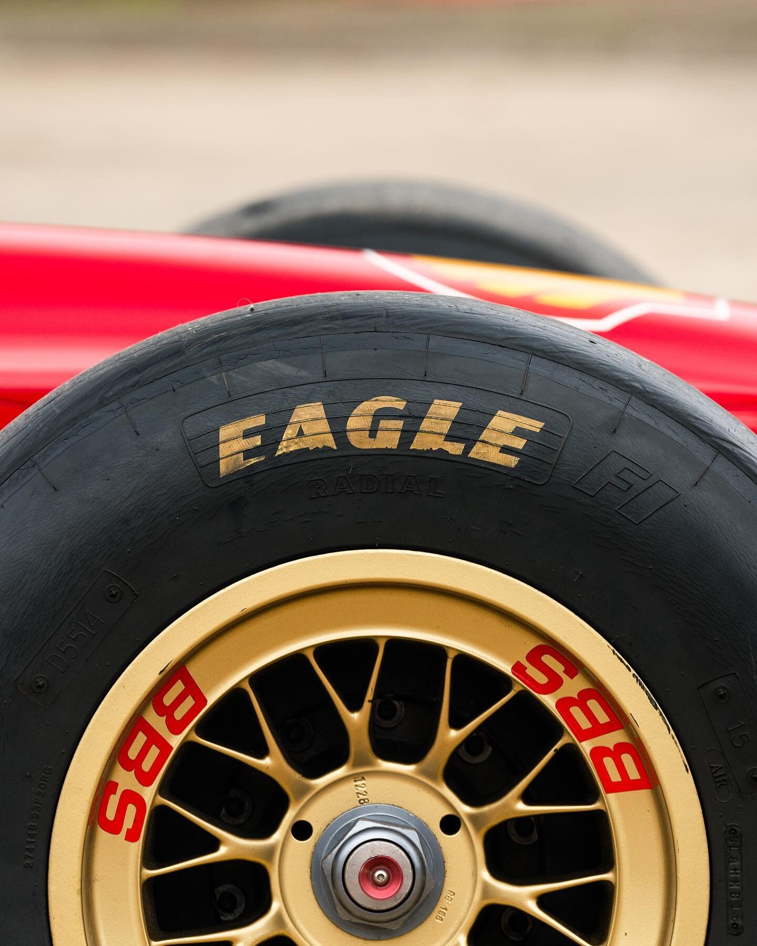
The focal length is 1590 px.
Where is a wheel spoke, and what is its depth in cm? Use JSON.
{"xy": [517, 799], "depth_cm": 80.1}
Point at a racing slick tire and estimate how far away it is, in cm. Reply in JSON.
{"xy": [427, 226], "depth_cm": 146.2}
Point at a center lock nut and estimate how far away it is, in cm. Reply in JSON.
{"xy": [378, 871], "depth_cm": 78.3}
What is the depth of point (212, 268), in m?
1.019
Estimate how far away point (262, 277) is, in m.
1.016
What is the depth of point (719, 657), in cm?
78.0
